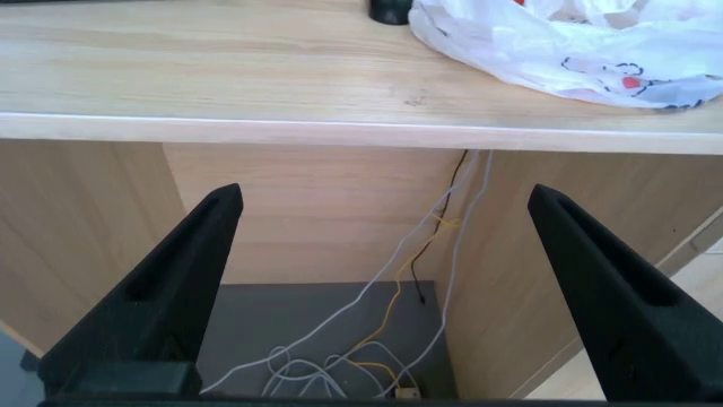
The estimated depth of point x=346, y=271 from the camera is 118.7cm.
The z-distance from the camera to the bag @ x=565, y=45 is 28.0cm.
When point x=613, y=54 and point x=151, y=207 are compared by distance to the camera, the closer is point x=613, y=54.
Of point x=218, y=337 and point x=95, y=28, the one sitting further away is point x=218, y=337.
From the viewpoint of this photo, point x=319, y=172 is 88.6cm away.
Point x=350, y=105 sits 26.2cm from the camera.
